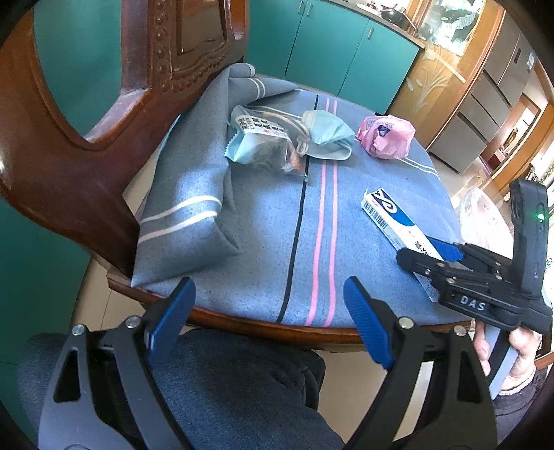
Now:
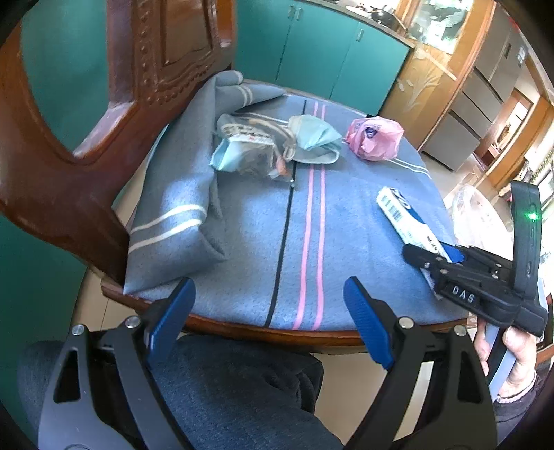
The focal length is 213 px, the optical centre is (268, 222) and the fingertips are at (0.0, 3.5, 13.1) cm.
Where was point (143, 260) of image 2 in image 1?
[154, 252]
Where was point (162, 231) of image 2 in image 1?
[174, 222]
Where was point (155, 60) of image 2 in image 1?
[171, 48]
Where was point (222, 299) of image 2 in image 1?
[234, 294]
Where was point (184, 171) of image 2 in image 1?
[197, 162]
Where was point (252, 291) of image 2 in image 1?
[264, 286]
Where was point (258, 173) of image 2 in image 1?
[272, 167]
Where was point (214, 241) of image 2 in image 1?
[228, 233]
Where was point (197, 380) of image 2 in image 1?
[204, 377]
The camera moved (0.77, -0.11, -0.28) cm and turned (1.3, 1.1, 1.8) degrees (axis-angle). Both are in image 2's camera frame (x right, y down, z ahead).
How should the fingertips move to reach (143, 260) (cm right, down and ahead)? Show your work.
Match in image 1: (154, 252)
Lens distortion: too large to triangulate
Depth by eye ≈ 12.1 cm
Right of the camera ≈ -8.2 cm
Down from the camera ≈ 2.5 cm
From the fingertips = (right, down, depth) - fingertips = (-8.2, 2.5, 12.1) - (0.0, 3.5, 13.1) = (-8.2, -1.0, -1.0) cm
Would the fingertips close on that exact spot? no
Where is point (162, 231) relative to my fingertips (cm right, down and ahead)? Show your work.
Match in image 1: (174, 222)
Lens distortion: small
Without the rotation = (174, 222) rotated by (-1.3, -1.1, -1.8) degrees = (169, 230)
Shift in x = 169 - 162 = 7 px, too small to triangulate
Depth by eye ≈ 12.1 cm
Right of the camera ≈ -6.6 cm
Down from the camera ≈ 0.5 cm
From the fingertips = (right, down, depth) - fingertips = (-6.6, 0.5, 12.1) - (0.0, 3.5, 13.1) = (-6.6, -3.0, -1.0) cm
Would the fingertips close on that exact spot? no
